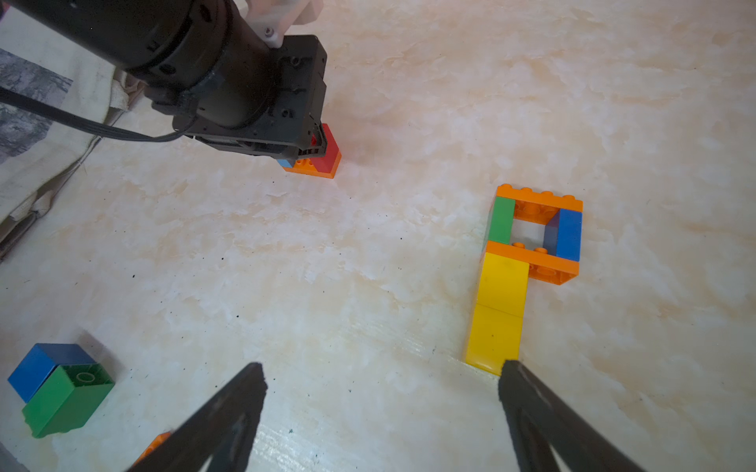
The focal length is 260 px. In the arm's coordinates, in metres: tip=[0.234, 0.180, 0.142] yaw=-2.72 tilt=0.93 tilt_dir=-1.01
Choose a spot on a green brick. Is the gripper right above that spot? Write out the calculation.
Green brick: pixel (502, 210)
Where the gripper would land: (409, 372)
Gap right in the picture ≈ 0.084 m
Gap up in the picture ≈ 0.114 m
Picture right, in the arm's axes = (cos(yaw), sin(yaw)) = (cos(-2.72), sin(-2.72)) = (-0.912, -0.409)
Picture up, in the arm's axes = (-sin(yaw), cos(yaw)) = (0.409, -0.912)
Move = gap right × picture right + gap up × picture up = 0.084 × (-0.912, -0.409) + 0.114 × (0.409, -0.912) = (-0.030, -0.138) m
New position = tip + move = (0.234, 0.180) + (-0.030, -0.138) = (0.204, 0.042) m
Length of the move = √((-0.030)² + (-0.138)²) = 0.141 m
Lined up (within 0.02 m)? 0.141 ≥ 0.02, so no
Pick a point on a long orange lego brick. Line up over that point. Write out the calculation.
Long orange lego brick: pixel (536, 207)
Where the gripper would land: (409, 372)
Gap right in the picture ≈ 0.113 m
Gap up in the picture ≈ 0.118 m
Picture right, in the arm's axes = (cos(yaw), sin(yaw)) = (cos(-2.72), sin(-2.72)) = (-0.912, -0.409)
Picture up, in the arm's axes = (-sin(yaw), cos(yaw)) = (0.409, -0.912)
Move = gap right × picture right + gap up × picture up = 0.113 × (-0.912, -0.409) + 0.118 × (0.409, -0.912) = (-0.055, -0.154) m
New position = tip + move = (0.234, 0.180) + (-0.055, -0.154) = (0.179, 0.026) m
Length of the move = √((-0.055)² + (-0.154)²) = 0.164 m
Already lined up (within 0.02 m)? 0.164 ≥ 0.02, so no
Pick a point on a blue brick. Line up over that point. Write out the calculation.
Blue brick: pixel (563, 233)
Where the gripper would land: (409, 372)
Gap right in the picture ≈ 0.124 m
Gap up in the picture ≈ 0.091 m
Picture right, in the arm's axes = (cos(yaw), sin(yaw)) = (cos(-2.72), sin(-2.72)) = (-0.912, -0.409)
Picture up, in the arm's axes = (-sin(yaw), cos(yaw)) = (0.409, -0.912)
Move = gap right × picture right + gap up × picture up = 0.124 × (-0.912, -0.409) + 0.091 × (0.409, -0.912) = (-0.076, -0.134) m
New position = tip + move = (0.234, 0.180) + (-0.076, -0.134) = (0.158, 0.046) m
Length of the move = √((-0.076)² + (-0.134)²) = 0.154 m
Already lined up (within 0.02 m)? 0.154 ≥ 0.02, so no
